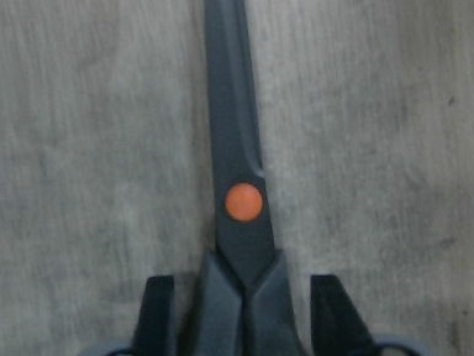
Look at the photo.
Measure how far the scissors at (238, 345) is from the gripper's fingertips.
1.6cm

